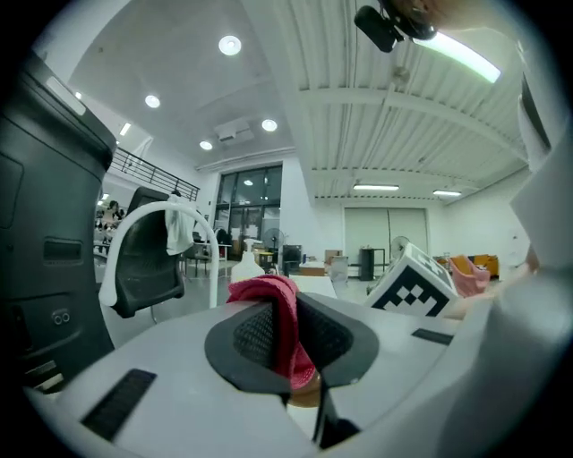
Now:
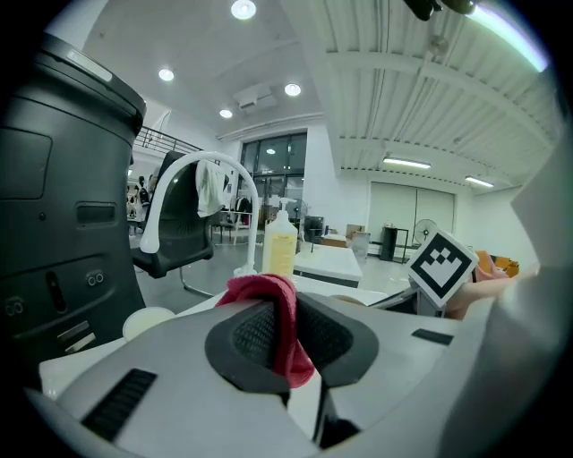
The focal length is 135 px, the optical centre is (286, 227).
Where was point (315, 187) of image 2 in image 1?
[292, 216]
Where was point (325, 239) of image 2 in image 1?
[303, 268]
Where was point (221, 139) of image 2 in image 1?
[200, 169]
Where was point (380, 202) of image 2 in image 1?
[355, 226]
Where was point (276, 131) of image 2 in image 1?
[253, 164]
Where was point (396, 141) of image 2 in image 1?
[364, 169]
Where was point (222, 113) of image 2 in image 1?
[202, 144]
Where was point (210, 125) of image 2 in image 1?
[190, 156]
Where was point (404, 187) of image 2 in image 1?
[375, 210]
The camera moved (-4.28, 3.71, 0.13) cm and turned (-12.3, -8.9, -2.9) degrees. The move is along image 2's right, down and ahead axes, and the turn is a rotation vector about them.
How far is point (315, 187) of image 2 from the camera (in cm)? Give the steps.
In image 1: (292, 216)
Lens distortion: small
With the camera's turn undone = (292, 216) rotated by (12.3, 8.9, 2.9) degrees = (315, 186)
Shift in y = 186 − 187 = -1 px, too small to triangulate
Depth ≈ 484.3 cm
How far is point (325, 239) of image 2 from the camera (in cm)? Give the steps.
In image 1: (303, 268)
Lens distortion: small
With the camera's turn undone = (303, 268) rotated by (12.3, 8.9, 2.9) degrees = (322, 240)
Shift in x = 322 − 325 = -3 px, too small to triangulate
Depth ≈ 216.8 cm
